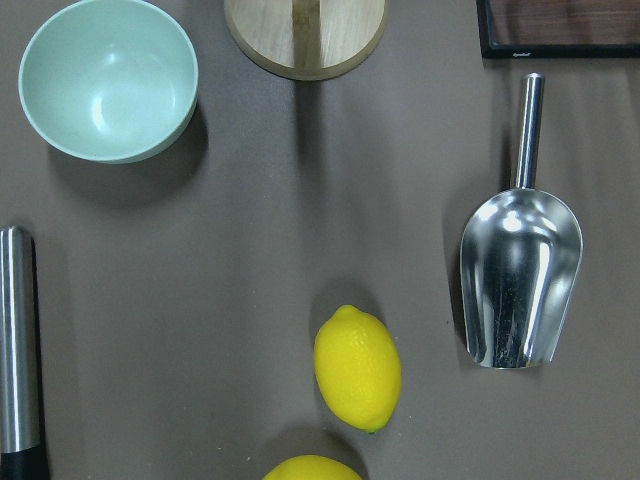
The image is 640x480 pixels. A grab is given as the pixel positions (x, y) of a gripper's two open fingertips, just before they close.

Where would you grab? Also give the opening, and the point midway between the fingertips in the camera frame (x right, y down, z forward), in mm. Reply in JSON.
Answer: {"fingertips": [[315, 411], [394, 321]], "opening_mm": 90, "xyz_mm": [26, 96, 351]}

